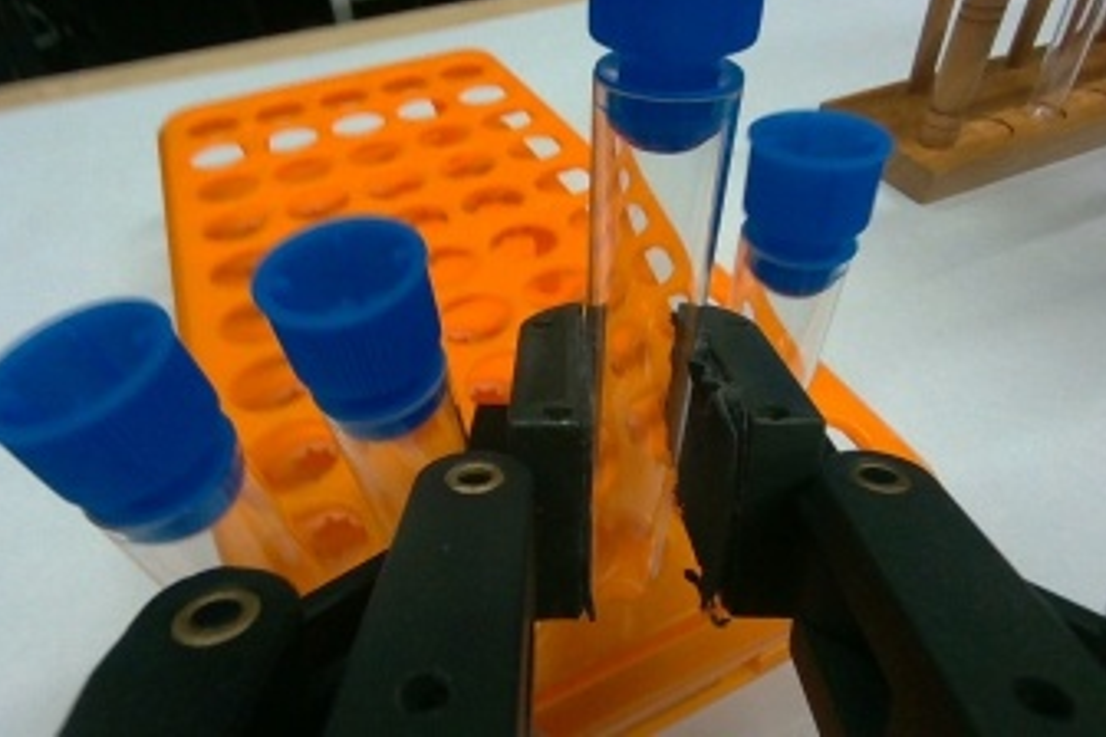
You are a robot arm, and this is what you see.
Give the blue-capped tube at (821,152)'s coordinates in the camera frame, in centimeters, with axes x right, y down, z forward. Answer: (2.8, -2.1, 7.9)
